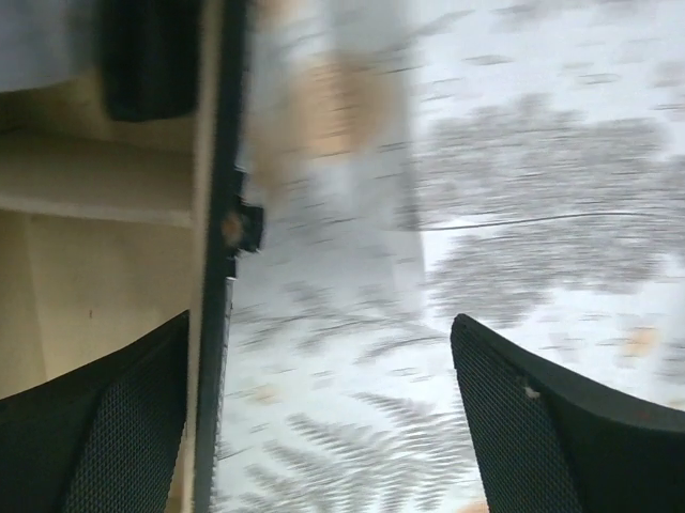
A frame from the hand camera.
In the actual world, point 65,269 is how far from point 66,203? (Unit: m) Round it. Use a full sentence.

The estimated distance from point 66,203 to point 65,269 is 0.06 metres.

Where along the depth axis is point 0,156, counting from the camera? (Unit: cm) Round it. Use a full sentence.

The camera sees point 0,156 at a depth of 12 centimetres.

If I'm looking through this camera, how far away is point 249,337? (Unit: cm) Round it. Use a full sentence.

Point 249,337 appears at a camera distance of 17 centimetres.

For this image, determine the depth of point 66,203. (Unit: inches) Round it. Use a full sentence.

The range from the camera to point 66,203 is 4 inches.

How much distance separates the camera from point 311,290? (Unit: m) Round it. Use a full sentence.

The estimated depth of point 311,290 from the camera is 0.17 metres.

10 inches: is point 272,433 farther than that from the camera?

no

